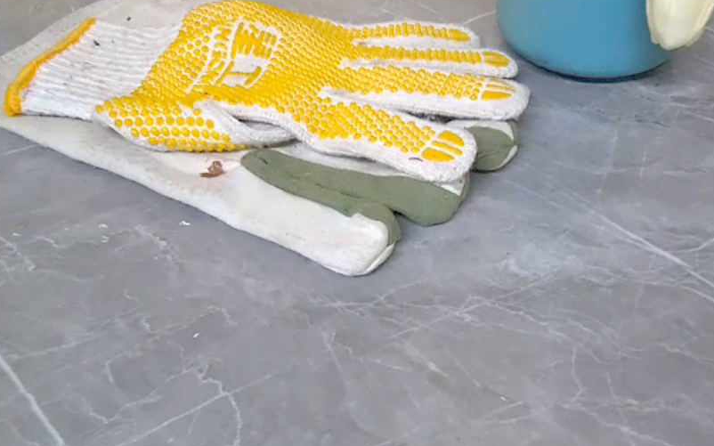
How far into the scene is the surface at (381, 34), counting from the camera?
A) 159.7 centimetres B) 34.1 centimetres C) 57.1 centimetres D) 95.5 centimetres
B
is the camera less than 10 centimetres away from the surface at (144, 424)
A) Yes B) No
B
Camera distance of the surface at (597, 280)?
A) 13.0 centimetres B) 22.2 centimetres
B
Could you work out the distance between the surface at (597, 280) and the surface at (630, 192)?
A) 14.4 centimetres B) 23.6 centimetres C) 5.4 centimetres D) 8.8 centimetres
C
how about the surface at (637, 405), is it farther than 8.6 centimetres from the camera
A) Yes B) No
A
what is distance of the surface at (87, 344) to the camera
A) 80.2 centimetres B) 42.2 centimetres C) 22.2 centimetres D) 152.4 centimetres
C
